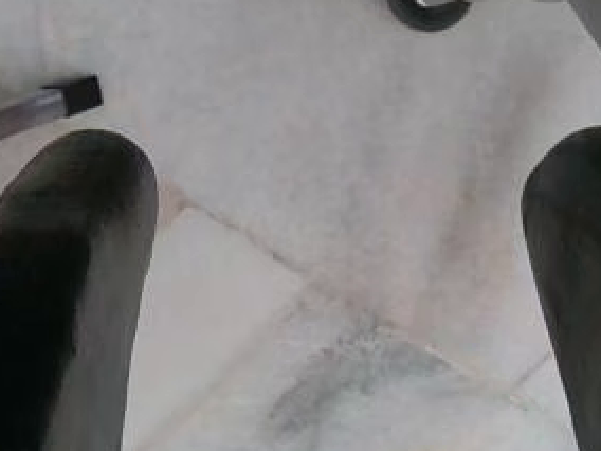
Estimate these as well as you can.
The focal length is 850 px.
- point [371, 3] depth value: 554 mm
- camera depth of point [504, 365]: 661 mm
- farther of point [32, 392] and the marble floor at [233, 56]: the marble floor at [233, 56]
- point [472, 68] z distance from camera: 572 mm
